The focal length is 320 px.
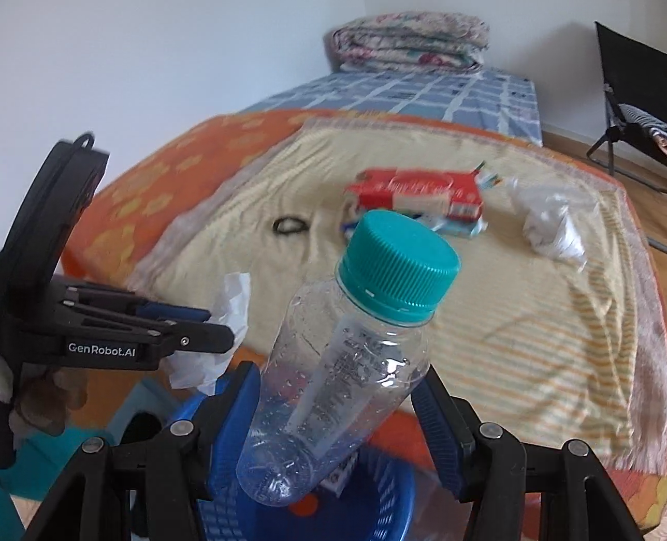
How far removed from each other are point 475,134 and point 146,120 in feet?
2.943

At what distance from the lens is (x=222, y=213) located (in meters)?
0.414

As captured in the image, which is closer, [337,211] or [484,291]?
[484,291]

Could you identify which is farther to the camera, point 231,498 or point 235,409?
point 231,498

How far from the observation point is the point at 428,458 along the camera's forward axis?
0.190m

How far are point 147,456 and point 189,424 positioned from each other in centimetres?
1.7

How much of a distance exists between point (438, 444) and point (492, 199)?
37.7 centimetres

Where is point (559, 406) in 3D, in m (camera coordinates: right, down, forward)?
(0.181, 0.106, 0.190)

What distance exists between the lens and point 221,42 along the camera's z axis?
868 millimetres

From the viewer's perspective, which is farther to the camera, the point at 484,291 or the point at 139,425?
the point at 139,425

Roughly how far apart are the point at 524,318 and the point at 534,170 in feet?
1.038

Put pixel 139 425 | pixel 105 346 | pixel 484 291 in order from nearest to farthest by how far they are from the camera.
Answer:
1. pixel 105 346
2. pixel 484 291
3. pixel 139 425

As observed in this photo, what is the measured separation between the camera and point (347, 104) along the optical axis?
87.6cm

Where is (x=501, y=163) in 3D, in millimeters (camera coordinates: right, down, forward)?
(272, -177, 448)

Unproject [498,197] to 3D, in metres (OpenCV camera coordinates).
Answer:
(0.222, -0.101, 0.382)

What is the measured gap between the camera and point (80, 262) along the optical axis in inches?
18.73

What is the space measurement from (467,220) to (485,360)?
0.161 m

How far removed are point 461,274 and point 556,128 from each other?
1.807 meters

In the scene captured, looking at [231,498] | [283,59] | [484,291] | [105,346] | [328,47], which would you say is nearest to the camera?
[105,346]

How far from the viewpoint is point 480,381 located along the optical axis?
22.0cm

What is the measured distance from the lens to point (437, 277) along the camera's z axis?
0.079 m

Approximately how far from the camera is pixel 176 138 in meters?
0.862

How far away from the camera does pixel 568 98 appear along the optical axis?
1223 mm
